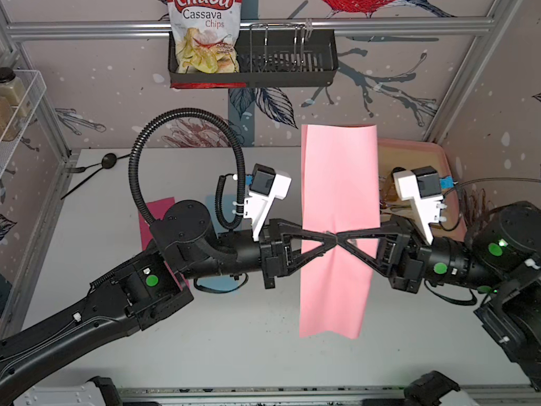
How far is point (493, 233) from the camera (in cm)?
41.8
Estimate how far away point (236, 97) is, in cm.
116.1
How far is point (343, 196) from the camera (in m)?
0.49
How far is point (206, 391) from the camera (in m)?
0.80
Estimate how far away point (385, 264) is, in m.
0.49
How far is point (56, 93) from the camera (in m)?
1.12
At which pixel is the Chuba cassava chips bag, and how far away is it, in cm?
(204, 4), 83.2 cm
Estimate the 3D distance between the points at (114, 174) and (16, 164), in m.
0.27
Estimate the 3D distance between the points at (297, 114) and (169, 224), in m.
0.86
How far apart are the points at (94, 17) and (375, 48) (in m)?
0.74
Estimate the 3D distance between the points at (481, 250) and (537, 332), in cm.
9.9
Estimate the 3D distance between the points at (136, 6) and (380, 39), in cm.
63.8
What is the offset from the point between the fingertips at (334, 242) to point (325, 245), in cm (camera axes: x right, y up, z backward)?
-1.2, -0.3, 0.1
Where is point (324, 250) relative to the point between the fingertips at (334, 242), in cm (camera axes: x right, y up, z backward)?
-1.2, -1.0, -0.2
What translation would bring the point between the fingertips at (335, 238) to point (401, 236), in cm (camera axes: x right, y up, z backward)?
7.1, 0.9, 4.1
